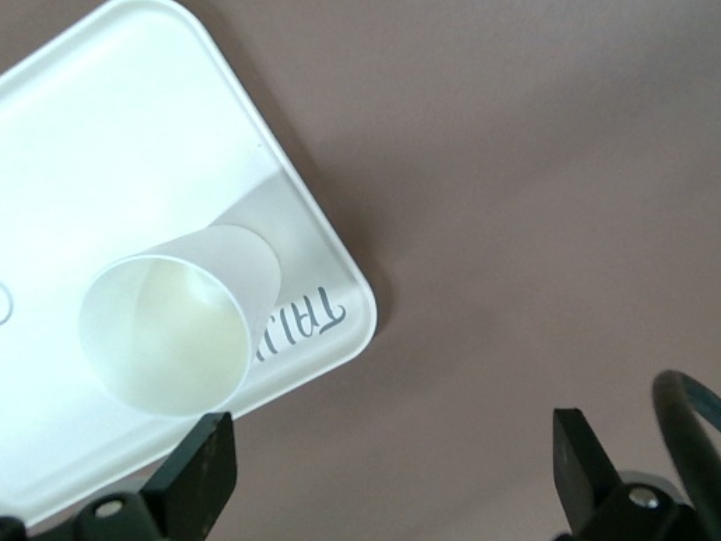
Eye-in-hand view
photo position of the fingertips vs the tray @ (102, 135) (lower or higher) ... lower
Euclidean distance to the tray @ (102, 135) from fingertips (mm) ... 231
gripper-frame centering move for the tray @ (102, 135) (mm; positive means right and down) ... [-162, -91]
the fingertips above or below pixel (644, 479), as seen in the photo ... above
